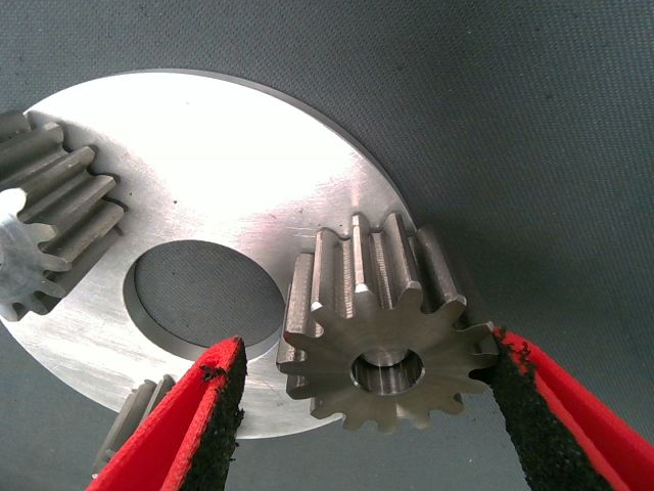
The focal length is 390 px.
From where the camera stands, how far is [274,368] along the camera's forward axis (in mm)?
138

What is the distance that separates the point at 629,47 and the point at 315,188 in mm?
82

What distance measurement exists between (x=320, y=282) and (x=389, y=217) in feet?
0.095

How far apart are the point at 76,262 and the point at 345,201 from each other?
6.6cm

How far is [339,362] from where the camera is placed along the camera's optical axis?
0.275ft

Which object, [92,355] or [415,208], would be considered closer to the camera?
[415,208]

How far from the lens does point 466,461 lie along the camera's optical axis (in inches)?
6.99

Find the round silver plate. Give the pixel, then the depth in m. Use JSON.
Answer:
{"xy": [204, 152], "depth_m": 0.097}

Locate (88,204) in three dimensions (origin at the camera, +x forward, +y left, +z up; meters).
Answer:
(0.092, 0.058, 0.008)

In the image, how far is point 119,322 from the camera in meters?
0.128

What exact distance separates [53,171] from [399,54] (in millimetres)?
84

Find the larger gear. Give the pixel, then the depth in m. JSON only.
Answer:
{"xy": [383, 338], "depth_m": 0.080}

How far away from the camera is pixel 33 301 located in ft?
0.289

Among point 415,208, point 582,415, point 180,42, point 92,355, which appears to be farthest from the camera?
point 92,355

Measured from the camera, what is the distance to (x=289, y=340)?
0.083 meters

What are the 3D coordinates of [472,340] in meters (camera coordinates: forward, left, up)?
(0.081, -0.029, -0.021)

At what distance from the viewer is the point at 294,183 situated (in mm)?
101

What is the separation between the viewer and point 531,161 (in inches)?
4.15

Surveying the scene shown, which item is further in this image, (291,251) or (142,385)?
(142,385)
